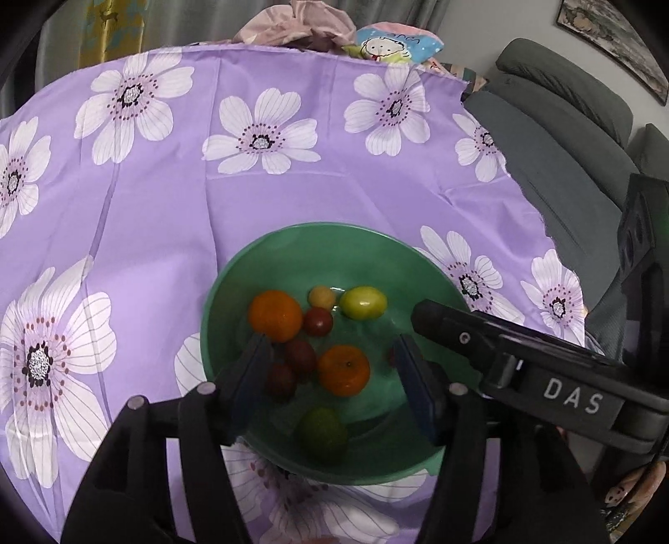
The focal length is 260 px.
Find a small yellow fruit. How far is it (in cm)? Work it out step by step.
Position in the image: (322, 296)
Edge pixels: (308, 294), (336, 300)
Apparent size = √((336 - 308)² + (300 - 294)²) = 29 px
Real size ≈ 2.7 cm
Depth = focal length × real size / apparent size = 260 × 2.7 / 29 = 24.2 cm
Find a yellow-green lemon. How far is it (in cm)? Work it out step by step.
Position in the image: (362, 303)
Edge pixels: (338, 303), (387, 303)
Apparent size = 387 - 338 = 49 px
Real size ≈ 4.7 cm
Depth = focal length × real size / apparent size = 260 × 4.7 / 49 = 24.9 cm
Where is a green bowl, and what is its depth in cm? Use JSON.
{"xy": [317, 228], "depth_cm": 21.8}
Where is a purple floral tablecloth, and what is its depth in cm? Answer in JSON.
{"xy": [167, 209], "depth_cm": 26.9}
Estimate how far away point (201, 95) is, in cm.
34.0
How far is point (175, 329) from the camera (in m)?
0.177
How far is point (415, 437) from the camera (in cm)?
15.1
